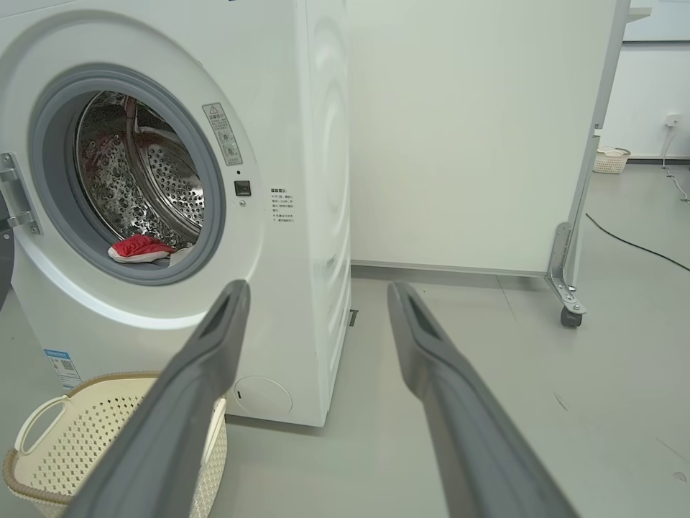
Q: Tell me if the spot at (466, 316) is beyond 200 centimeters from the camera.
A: No.
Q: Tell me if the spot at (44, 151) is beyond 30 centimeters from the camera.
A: Yes.
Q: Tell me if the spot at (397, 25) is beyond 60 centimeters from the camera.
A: Yes.
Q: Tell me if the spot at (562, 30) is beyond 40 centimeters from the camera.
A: Yes.
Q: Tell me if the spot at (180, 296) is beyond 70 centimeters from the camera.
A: No.
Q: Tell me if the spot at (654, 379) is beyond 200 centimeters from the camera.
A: No.
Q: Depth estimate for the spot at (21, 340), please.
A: Looking through the camera, the spot at (21, 340) is about 88.2 centimeters away.
